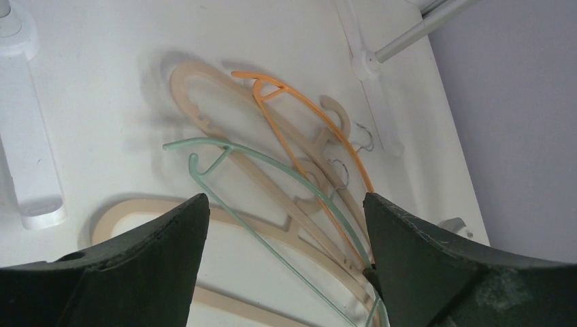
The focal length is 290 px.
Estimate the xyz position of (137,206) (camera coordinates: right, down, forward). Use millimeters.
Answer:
(-159, 44, 303)

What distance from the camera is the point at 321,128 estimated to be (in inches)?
19.07

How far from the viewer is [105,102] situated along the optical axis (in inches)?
12.25

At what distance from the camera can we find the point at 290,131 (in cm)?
44.2

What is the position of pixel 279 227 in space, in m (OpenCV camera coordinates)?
(-0.013, 0.084, 0.396)

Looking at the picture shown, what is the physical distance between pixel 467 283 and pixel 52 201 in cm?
30.9

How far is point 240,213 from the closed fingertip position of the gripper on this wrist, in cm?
23.1

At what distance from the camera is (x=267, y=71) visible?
0.449 m

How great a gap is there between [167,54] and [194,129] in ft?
0.328

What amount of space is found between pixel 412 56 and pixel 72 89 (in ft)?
2.319

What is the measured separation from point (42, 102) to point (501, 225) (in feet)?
3.080

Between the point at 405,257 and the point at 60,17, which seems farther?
the point at 60,17

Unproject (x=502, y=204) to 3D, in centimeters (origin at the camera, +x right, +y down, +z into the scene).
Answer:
(54.5, 10.1, 74.2)

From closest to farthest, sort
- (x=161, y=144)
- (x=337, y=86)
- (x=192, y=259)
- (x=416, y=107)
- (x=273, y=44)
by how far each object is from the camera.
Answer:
(x=192, y=259) < (x=161, y=144) < (x=273, y=44) < (x=337, y=86) < (x=416, y=107)

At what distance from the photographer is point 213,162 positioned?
0.365 metres

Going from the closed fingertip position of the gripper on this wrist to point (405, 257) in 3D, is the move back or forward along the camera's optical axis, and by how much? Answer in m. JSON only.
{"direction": "back", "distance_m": 0.052}

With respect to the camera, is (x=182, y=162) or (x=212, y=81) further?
(x=212, y=81)

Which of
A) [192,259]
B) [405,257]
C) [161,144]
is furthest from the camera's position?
[161,144]

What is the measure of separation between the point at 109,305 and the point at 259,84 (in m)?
0.391

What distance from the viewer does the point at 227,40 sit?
1.382 ft

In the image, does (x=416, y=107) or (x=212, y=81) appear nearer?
(x=212, y=81)

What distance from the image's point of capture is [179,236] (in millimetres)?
107

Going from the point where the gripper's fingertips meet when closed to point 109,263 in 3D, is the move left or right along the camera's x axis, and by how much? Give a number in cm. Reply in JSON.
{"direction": "left", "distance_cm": 4.0}

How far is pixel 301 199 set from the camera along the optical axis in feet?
1.399

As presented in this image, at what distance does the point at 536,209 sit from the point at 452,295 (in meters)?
0.829

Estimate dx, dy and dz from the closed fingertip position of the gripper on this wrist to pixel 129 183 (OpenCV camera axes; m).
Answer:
(-0.167, 0.002, 0.157)

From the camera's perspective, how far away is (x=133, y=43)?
343 mm
